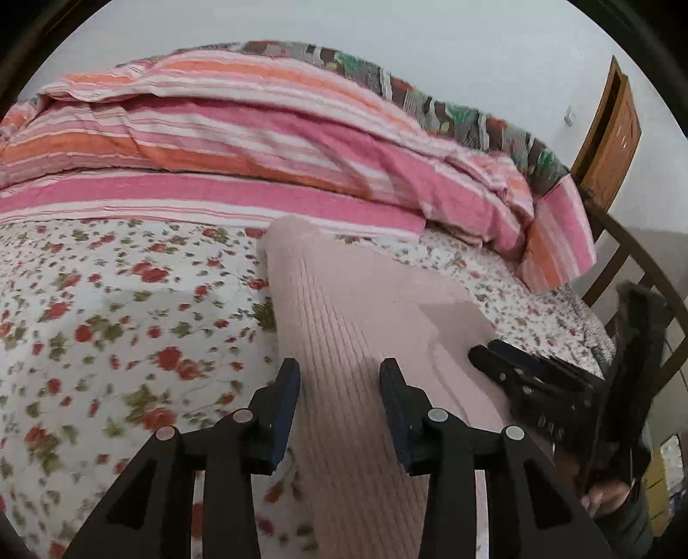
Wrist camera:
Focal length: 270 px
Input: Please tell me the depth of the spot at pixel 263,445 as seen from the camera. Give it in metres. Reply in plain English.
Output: From where the picture was taken, the spot at pixel 263,445 is about 0.069 m away.
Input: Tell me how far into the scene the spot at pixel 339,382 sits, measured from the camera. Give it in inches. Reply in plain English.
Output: The range from the camera to the spot at pixel 339,382 is 5.0 in.
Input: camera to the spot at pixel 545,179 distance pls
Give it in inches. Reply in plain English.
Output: The spot at pixel 545,179 has a depth from the camera of 18.1 in.
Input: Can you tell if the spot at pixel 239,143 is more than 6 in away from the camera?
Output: Yes
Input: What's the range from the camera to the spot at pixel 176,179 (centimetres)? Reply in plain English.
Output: In this image, the depth of the spot at pixel 176,179 is roughly 29.2 cm.
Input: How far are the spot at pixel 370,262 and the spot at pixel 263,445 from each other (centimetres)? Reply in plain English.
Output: The real-world distance between the spot at pixel 370,262 and the spot at pixel 263,445 is approximately 19.6 cm.
